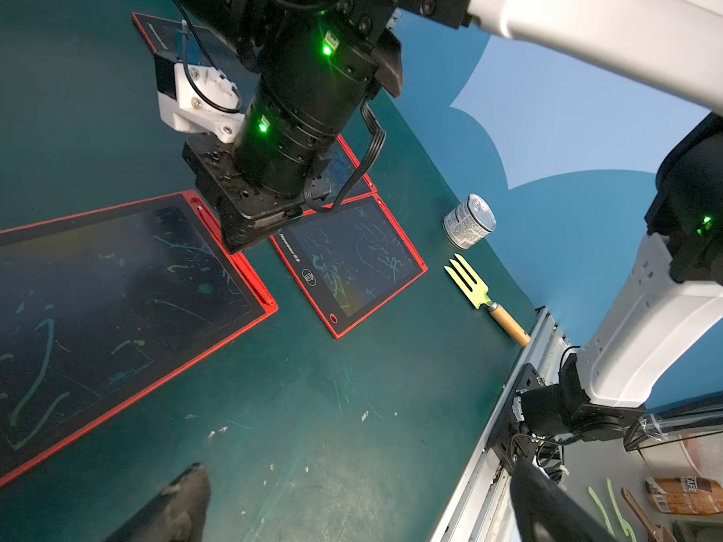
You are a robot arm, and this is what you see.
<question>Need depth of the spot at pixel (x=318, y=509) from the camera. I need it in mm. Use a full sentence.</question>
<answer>The estimated depth of the spot at pixel (x=318, y=509) from the camera is 240mm.</answer>
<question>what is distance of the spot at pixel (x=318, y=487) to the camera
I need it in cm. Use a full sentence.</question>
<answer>In this image, the depth of the spot at pixel (x=318, y=487) is roughly 24.8cm.</answer>
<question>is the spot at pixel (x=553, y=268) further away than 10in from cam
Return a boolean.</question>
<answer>True</answer>
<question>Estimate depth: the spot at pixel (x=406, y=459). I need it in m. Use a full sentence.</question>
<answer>In this image, the depth of the spot at pixel (x=406, y=459) is roughly 0.306m.</answer>
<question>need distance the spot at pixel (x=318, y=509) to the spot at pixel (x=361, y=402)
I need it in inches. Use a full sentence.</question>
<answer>The segment joining the spot at pixel (x=318, y=509) and the spot at pixel (x=361, y=402) has a length of 3.7in.</answer>
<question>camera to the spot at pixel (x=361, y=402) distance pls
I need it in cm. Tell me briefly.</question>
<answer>The spot at pixel (x=361, y=402) sits 30.6cm from the camera.</answer>
